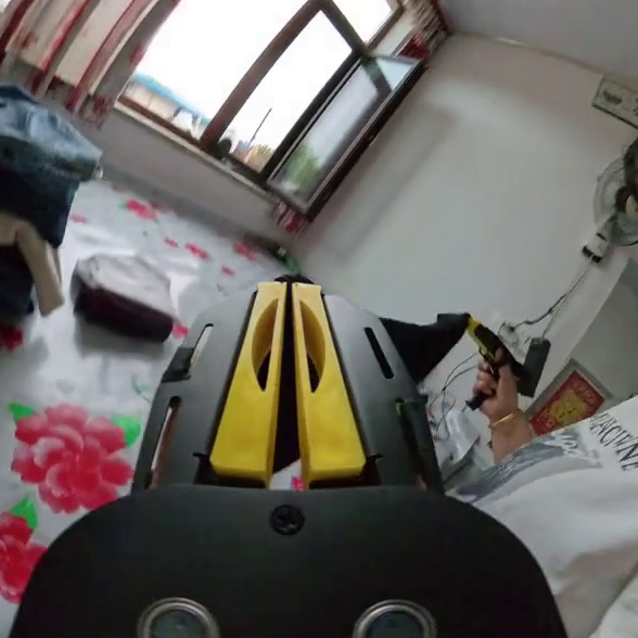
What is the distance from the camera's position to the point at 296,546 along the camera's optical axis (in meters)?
0.047

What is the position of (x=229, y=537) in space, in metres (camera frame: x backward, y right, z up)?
(-0.046, -0.015, -0.040)

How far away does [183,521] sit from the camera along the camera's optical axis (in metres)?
0.047

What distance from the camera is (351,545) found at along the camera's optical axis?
0.047 m

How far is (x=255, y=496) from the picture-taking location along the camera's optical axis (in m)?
0.053

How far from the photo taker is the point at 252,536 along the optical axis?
0.154 ft

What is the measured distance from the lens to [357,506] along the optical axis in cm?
5.3

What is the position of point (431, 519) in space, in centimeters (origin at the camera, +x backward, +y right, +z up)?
(-5.1, 2.2, -3.9)

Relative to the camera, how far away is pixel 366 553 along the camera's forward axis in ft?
0.152

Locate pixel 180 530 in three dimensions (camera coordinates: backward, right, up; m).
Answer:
(-0.045, -0.024, -0.040)

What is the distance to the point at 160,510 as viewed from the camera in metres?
0.047

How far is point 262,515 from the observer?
0.050 m
